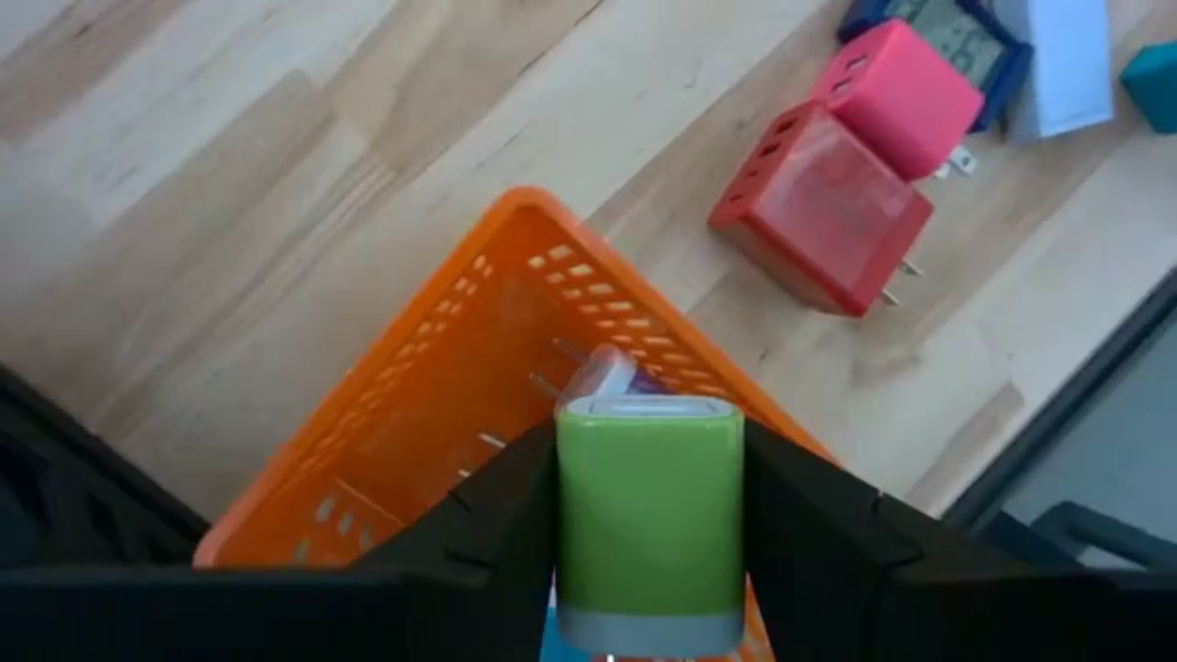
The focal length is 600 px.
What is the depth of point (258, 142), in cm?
16.6
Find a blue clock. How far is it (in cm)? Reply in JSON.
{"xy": [970, 37], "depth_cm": 20.1}
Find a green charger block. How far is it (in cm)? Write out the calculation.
Location: (648, 447)
Endpoints: (561, 526), (742, 526)
Size in the image = 742 − 561 = 181 px
Actual size ≈ 2.5 cm
Depth = focal length × actual size / size in the image = 600 × 2.5 / 181 = 8.3 cm
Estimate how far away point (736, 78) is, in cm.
19.5
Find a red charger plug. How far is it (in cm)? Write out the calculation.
Location: (819, 212)
Endpoints: (752, 153), (892, 269)
Size in the image = √((892 − 752)² + (269 − 153)²) = 182 px
Actual size ≈ 5.8 cm
Depth = focal length × actual size / size in the image = 600 × 5.8 / 182 = 19.1 cm
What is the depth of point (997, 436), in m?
0.242
